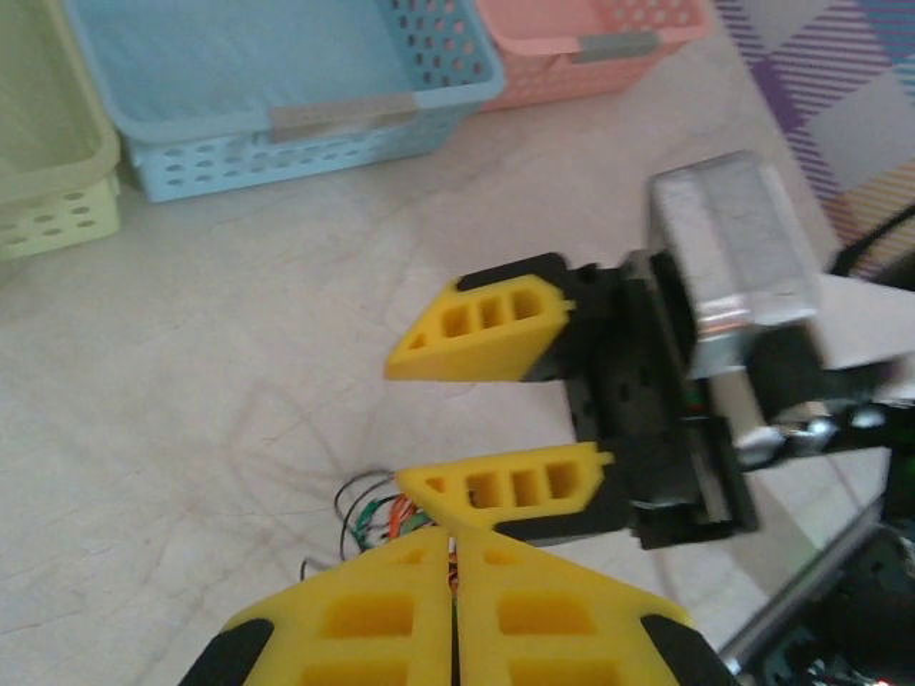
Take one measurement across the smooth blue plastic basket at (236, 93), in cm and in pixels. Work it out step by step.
True size ≈ 18.8 cm
Edge pixels: (105, 100), (486, 100)
Size in pixels = 486 − 105 = 381 px
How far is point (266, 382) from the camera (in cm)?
31.1
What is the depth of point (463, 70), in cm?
34.6
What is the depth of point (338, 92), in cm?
37.2
